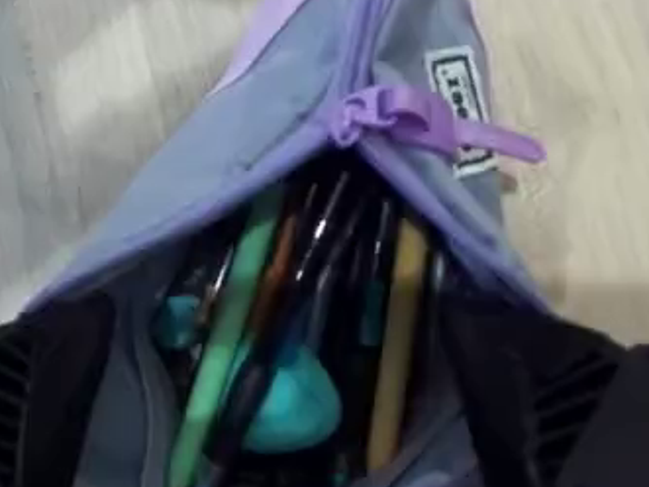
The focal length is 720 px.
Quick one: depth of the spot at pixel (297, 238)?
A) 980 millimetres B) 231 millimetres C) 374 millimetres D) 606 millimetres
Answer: B)
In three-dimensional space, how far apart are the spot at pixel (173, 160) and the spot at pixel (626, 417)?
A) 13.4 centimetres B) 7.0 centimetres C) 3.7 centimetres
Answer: A)
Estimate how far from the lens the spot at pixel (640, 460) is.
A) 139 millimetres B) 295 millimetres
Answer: A)
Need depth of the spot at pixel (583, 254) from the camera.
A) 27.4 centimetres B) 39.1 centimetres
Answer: A)
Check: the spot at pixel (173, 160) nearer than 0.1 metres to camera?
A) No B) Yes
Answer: A)
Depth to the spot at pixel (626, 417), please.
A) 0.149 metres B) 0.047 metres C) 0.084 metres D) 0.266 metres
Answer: A)
